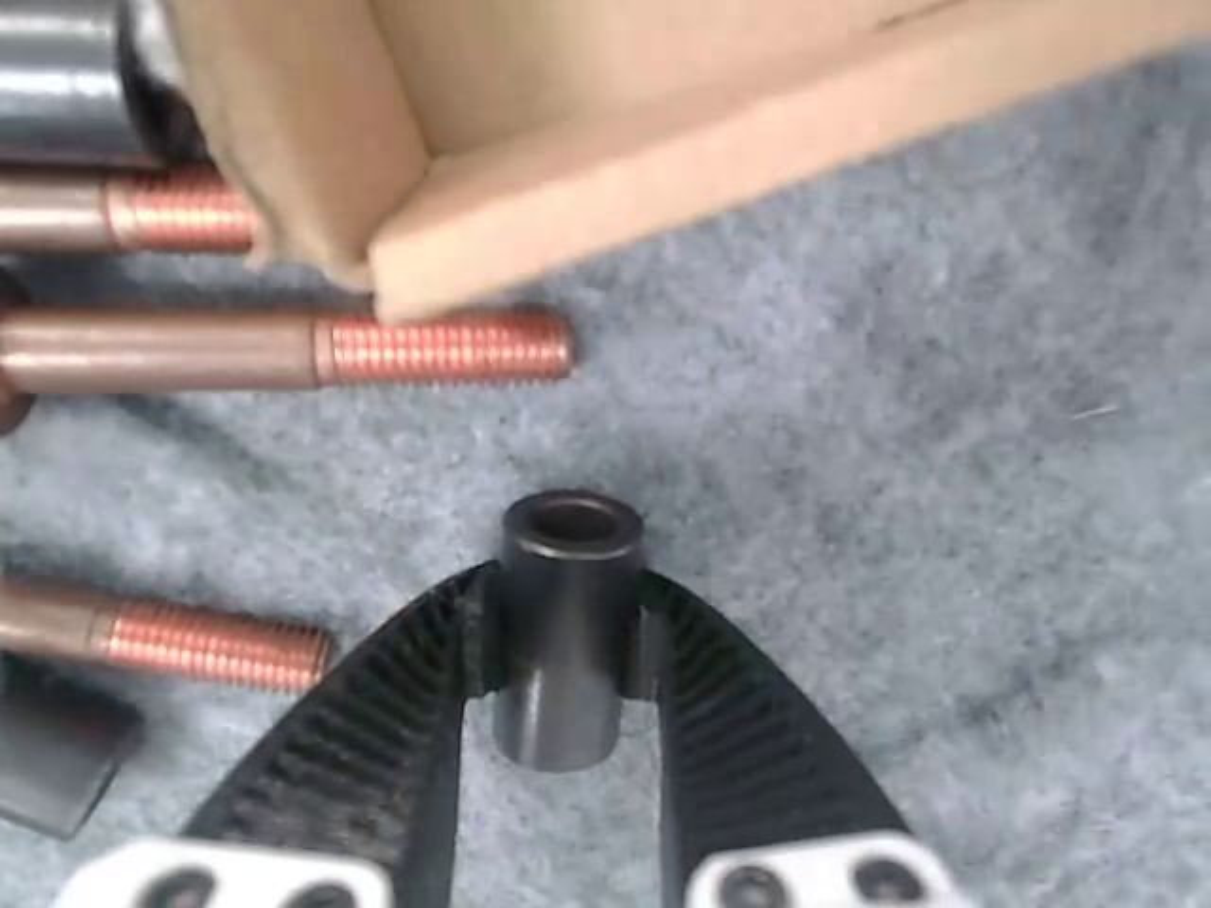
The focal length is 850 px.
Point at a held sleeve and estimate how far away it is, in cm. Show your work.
Location: (564, 655)
Edges: (564, 769), (590, 491)
Span in the image = √((590 - 564)² + (769 - 491)²) = 279 px
True span ≈ 3.8 cm
Distance = focal length · true span / span in the image = 850 · 3.8 / 279 = 11.6 cm
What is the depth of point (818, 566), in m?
0.122
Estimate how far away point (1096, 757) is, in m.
0.134
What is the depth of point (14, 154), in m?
0.091
